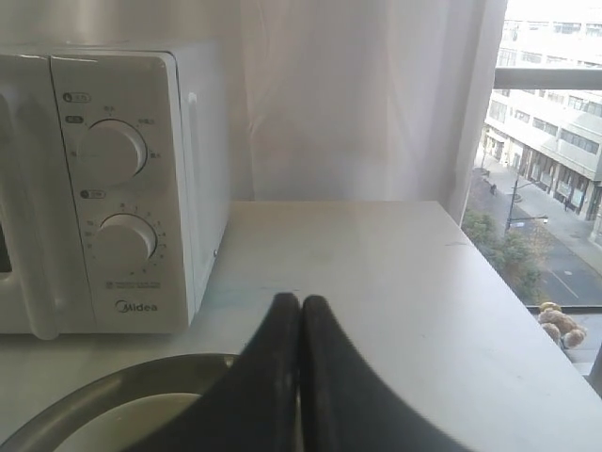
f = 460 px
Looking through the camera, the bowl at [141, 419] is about 0.33 metres away.
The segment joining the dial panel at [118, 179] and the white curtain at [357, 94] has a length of 0.49 metres.
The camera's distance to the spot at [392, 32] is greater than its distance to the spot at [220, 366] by 0.32 metres.
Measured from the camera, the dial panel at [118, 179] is 0.36 metres away.
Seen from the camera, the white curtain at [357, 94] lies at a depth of 0.76 metres.
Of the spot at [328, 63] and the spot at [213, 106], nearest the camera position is the spot at [213, 106].
